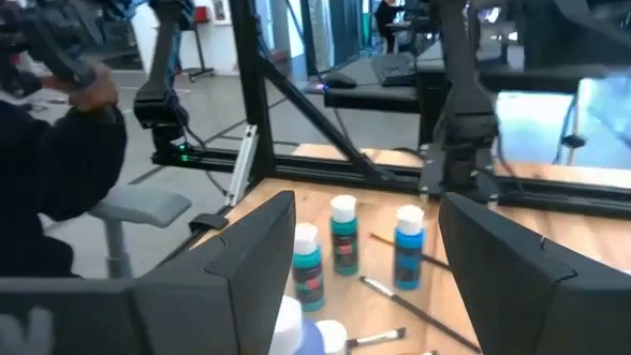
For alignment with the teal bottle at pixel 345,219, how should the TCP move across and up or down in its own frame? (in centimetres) left: 0.6, down: 14.5
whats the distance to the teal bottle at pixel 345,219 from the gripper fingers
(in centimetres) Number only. 29.5
